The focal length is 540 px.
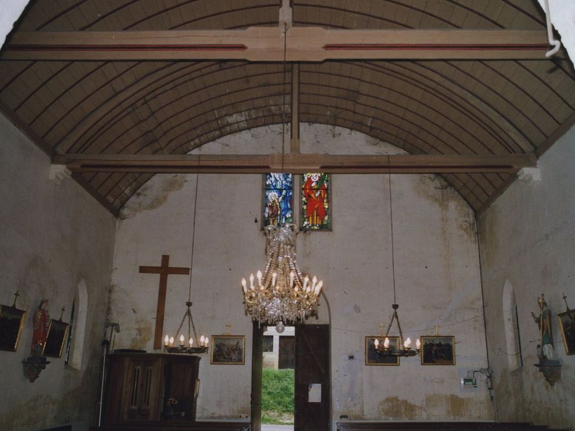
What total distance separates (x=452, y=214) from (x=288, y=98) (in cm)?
558

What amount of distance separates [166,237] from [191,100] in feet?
12.9

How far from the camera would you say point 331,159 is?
11272 mm

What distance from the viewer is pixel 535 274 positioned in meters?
11.1

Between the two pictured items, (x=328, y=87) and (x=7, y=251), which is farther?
(x=328, y=87)

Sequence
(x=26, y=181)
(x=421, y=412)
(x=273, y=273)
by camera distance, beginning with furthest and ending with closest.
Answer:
(x=421, y=412) → (x=26, y=181) → (x=273, y=273)

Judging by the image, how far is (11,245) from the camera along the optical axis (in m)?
9.60

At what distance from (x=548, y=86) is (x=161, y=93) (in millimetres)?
8161

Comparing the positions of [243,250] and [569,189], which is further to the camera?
[243,250]

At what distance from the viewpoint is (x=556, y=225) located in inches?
401

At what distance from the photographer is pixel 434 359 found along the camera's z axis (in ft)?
45.8

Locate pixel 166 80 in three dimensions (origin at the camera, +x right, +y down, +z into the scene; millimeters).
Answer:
(-2690, -2998, 11927)

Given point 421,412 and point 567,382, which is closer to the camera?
point 567,382

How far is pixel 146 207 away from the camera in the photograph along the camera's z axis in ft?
49.9

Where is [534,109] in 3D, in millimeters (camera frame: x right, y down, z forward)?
(4677, -2000, 10172)

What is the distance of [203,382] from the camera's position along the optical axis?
1396cm

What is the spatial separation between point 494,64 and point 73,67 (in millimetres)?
7852

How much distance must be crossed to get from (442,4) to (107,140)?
7.93 metres

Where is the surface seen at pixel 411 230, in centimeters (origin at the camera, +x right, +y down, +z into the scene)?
(344, 42, 1494)

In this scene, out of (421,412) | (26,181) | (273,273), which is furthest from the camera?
(421,412)

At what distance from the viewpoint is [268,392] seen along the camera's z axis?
22579 mm

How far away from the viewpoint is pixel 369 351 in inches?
553

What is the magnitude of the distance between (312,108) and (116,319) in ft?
25.7
